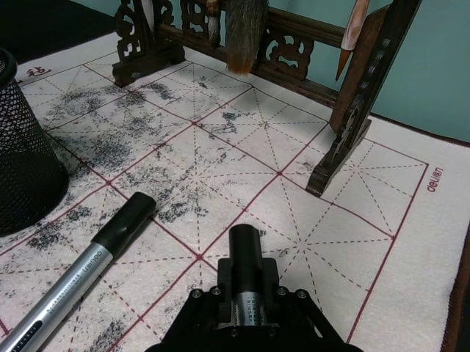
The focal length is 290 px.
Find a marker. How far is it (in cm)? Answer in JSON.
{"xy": [40, 323], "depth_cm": 14.7}
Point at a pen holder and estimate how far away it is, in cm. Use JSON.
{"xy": [33, 175], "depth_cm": 19.2}
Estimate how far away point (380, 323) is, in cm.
16.6
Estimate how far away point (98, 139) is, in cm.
26.7
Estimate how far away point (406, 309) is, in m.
0.171
